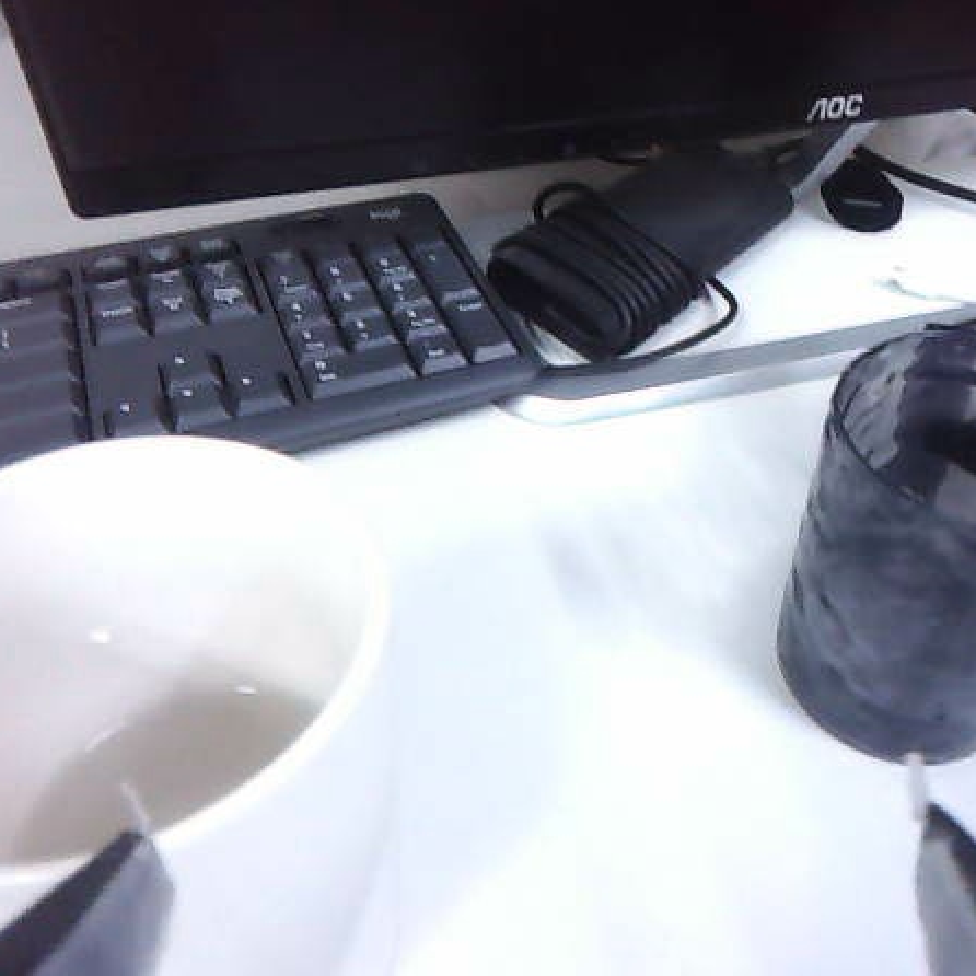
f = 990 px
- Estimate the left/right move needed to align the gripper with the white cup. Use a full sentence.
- Relative to the jaws, the side-to-side position of the white cup is 89 millimetres left.
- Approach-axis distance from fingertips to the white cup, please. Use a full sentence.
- The fingertips would come level with the white cup after a forward move of 96 millimetres.
